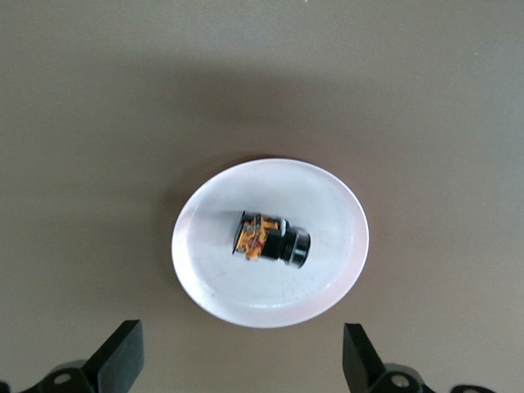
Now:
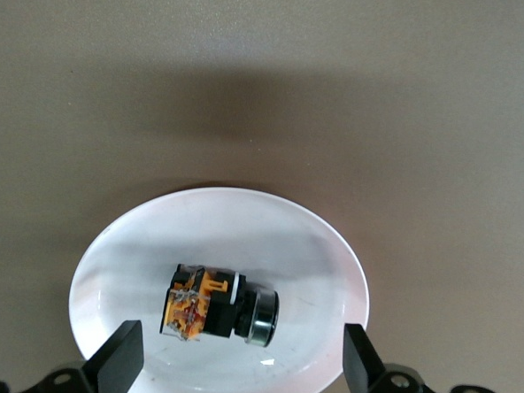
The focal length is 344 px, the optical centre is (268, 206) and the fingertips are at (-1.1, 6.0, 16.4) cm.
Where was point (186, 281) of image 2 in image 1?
[251, 220]
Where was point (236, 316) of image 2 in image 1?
[283, 245]
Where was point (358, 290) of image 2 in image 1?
[361, 236]
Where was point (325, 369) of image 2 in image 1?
[333, 293]
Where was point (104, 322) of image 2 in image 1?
[188, 249]
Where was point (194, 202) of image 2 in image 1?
[260, 168]
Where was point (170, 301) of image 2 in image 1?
[243, 231]
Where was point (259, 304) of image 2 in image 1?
[298, 240]
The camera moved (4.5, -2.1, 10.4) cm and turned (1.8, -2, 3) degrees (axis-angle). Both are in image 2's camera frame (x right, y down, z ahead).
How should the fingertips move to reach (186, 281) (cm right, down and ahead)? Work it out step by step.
In image 1: (251, 220)
Lens distortion: small
Without the rotation = (251, 220) rotated by (-1.8, 2, -3) degrees = (264, 231)
Parallax in x = 264 - 186 = 78 px
Pixels from centre = 264 - 268 = -4 px
Depth = (focal length * move right - pixels from centre * move ahead) / parallax = (344 * 4.5 - (-4) * 10.4) / 78 = (1548 - (-41.6)) / 78 = 1589.6 / 78 = 20.4 cm
Right of the camera = (x - centre x) * depth / focal length = (186 - 268) * 20.4 / 344 = -4.9 cm
Down from the camera = (y - centre y) * depth / focal length = (281 - 206) * 20.4 / 344 = 4.4 cm
Offset = (right, down, depth) - fingertips = (-4.9, 4.4, 20.4) - (-1.1, 6.0, 16.4) = (-3.8, -1.6, 4.0) cm
Between the fingers? no
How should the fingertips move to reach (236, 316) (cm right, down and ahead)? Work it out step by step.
In image 1: (283, 245)
Lens distortion: small
Without the rotation = (283, 245) rotated by (-1.8, 2, -3) degrees = (297, 255)
Parallax in x = 297 - 236 = 61 px
Pixels from centre = 297 - 268 = 29 px
Depth = (focal length * move right - pixels from centre * move ahead) / parallax = (344 * 4.5 - 29 * 10.4) / 61 = (1548 - 301.6) / 61 = 1246.4 / 61 = 20.4 cm
Right of the camera = (x - centre x) * depth / focal length = (236 - 268) * 20.4 / 344 = -1.9 cm
Down from the camera = (y - centre y) * depth / focal length = (316 - 206) * 20.4 / 344 = 6.5 cm
Offset = (right, down, depth) - fingertips = (-1.9, 6.5, 20.4) - (-1.1, 6.0, 16.4) = (-0.8, 0.5, 4.0) cm
Between the fingers? no
